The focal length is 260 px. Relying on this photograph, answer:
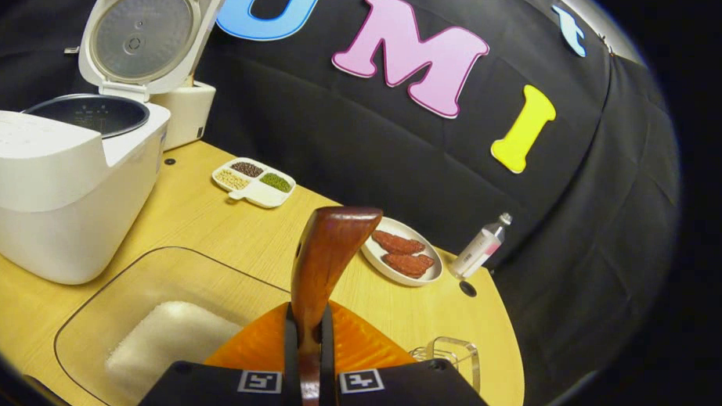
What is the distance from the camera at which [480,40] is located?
50.1cm

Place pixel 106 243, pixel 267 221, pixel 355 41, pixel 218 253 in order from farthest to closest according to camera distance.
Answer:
pixel 355 41
pixel 267 221
pixel 218 253
pixel 106 243

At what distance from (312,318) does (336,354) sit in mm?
29

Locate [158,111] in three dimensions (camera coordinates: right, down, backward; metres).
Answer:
(-0.271, -0.146, -0.240)

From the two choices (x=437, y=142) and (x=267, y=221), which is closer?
(x=267, y=221)

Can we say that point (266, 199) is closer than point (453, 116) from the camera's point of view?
Yes

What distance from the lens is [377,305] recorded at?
1.142ft

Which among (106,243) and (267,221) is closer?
(106,243)

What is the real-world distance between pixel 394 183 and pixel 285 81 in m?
0.428

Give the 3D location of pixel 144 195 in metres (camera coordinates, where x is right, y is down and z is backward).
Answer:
(-0.271, -0.009, -0.230)

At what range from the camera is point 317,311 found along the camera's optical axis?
0.109 meters

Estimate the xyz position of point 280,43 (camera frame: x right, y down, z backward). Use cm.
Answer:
(-18.2, -47.1, -50.2)

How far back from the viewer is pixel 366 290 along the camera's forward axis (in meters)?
0.369

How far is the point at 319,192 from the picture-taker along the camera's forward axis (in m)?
0.706

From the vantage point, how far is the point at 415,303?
387 millimetres

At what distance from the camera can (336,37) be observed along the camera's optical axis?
505 millimetres

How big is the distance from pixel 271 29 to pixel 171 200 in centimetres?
54.9

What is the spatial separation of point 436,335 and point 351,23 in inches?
30.38

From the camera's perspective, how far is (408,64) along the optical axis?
545 millimetres

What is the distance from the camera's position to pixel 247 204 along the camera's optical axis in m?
0.421

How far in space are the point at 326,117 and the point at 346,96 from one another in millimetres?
82

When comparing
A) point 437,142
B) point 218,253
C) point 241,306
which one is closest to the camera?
point 241,306

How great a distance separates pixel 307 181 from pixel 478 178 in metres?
0.507
